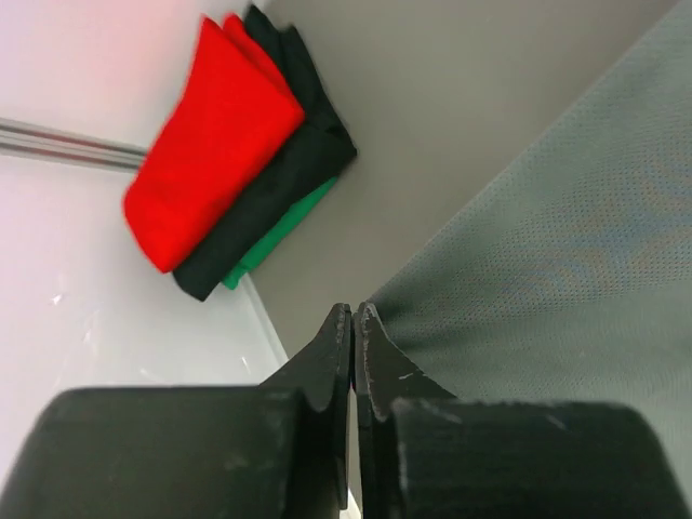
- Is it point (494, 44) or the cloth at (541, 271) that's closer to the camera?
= cloth at (541, 271)
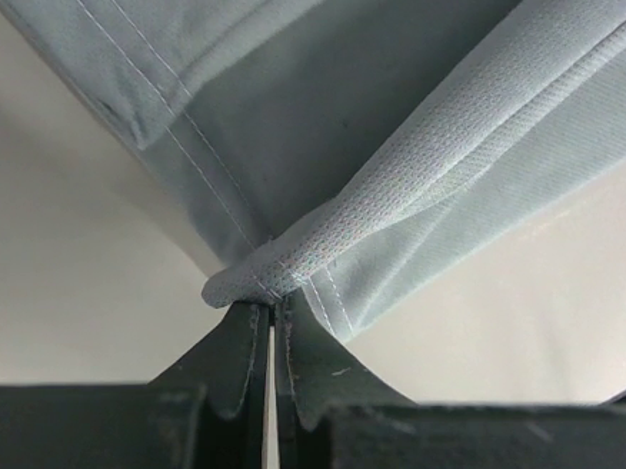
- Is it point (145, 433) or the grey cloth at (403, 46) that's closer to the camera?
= point (145, 433)
